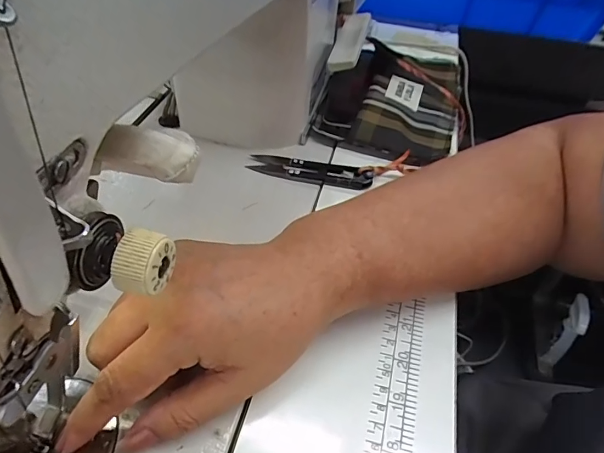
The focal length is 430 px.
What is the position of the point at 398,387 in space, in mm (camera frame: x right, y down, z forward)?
(53, 88, 235)

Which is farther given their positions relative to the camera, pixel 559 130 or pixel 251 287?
pixel 559 130

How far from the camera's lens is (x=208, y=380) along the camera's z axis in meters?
0.208

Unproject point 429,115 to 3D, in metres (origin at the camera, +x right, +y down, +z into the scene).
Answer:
(0.124, -0.109, 0.422)

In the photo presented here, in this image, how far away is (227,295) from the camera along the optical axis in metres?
0.199

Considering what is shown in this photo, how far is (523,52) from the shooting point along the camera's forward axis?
71.7cm

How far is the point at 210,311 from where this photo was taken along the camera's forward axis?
0.190 metres

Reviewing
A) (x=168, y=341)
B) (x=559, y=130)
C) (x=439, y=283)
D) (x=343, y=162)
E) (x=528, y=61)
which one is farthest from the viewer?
(x=528, y=61)

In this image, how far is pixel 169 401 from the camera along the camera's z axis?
0.204 meters

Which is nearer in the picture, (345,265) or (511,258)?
(345,265)

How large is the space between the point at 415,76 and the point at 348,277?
300mm

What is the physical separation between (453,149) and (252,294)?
25.7cm

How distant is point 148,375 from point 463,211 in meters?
0.196

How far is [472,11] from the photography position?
622 mm

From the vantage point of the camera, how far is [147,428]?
0.657 ft

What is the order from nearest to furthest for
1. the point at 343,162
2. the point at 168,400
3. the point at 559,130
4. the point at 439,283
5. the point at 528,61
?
1. the point at 168,400
2. the point at 439,283
3. the point at 559,130
4. the point at 343,162
5. the point at 528,61

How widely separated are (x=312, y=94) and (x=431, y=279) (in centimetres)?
20.7

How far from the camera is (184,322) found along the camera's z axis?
18.5 centimetres

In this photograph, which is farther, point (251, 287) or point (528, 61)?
point (528, 61)

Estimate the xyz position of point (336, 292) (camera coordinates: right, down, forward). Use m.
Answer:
(0.018, 0.034, 0.226)

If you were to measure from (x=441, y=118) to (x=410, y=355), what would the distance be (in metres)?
0.263

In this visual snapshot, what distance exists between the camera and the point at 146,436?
0.656 ft

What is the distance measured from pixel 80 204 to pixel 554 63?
0.860 meters
